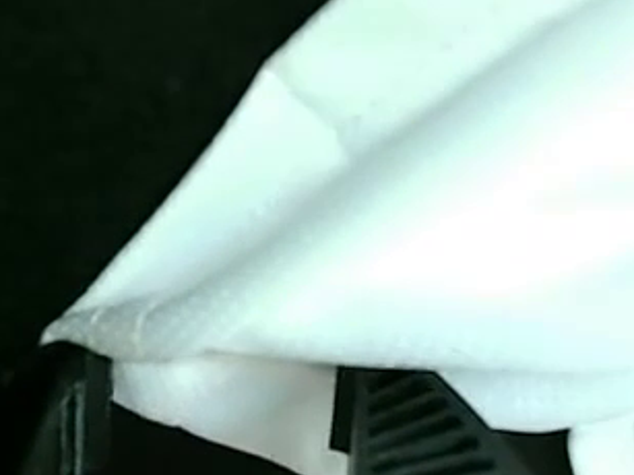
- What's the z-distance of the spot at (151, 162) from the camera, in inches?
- Approx. 4.5 in.
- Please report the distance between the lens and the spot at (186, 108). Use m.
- Approx. 0.111 m.
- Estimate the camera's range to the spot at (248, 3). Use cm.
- Approx. 10.6 cm.
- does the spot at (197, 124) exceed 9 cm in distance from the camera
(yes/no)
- Yes.
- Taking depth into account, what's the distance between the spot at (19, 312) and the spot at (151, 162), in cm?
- Approx. 2.7 cm.
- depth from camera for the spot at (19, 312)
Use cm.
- Approx. 11.9 cm.
